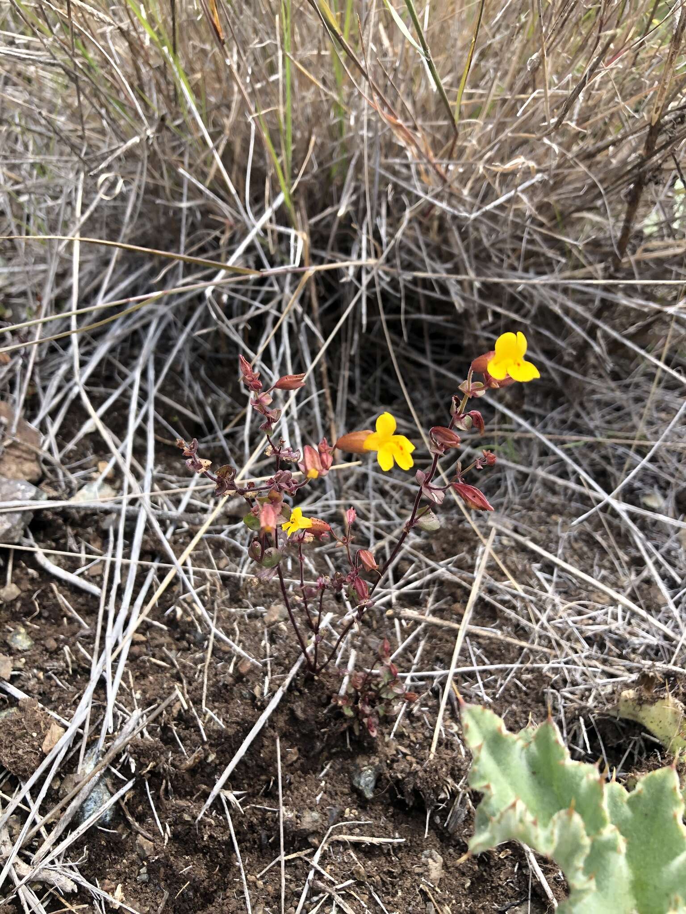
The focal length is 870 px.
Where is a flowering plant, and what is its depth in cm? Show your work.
Location: (311, 530)
Opposite edges: (286, 610), (506, 333)
Size in pixels = sqrt((506 - 286)**2 + (610 - 333)**2) = 354 px
Physical size ~ 7.7 cm
Depth = focal length * physical size / size in pixels = 870 * 7.7 / 354 = 18.9 cm
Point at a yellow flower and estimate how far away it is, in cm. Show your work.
Location: (390, 444)
Opposite edges: (376, 421), (404, 469)
Size in pixels = sqrt((404 - 376)**2 + (469 - 421)**2) = 56 px
Physical size ~ 1.2 cm
Depth = focal length * physical size / size in pixels = 870 * 1.2 / 56 = 18.6 cm
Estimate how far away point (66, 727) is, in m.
0.211
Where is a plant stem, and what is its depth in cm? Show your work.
Location: (293, 618)
Opposite edges: (276, 566), (312, 672)
Size in pixels = sqrt((312 - 276)**2 + (672 - 566)**2) = 112 px
Physical size ~ 2.7 cm
Depth = focal length * physical size / size in pixels = 870 * 2.7 / 112 = 21.0 cm
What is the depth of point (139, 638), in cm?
22.9
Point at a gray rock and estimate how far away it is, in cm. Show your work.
Location: (95, 792)
Opposite edges: (93, 746), (101, 824)
Size in pixels = sqrt((101 - 93)**2 + (824 - 746)**2) = 78 px
Physical size ~ 1.8 cm
Depth = focal length * physical size / size in pixels = 870 * 1.8 / 78 = 20.1 cm
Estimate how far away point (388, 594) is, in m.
0.244
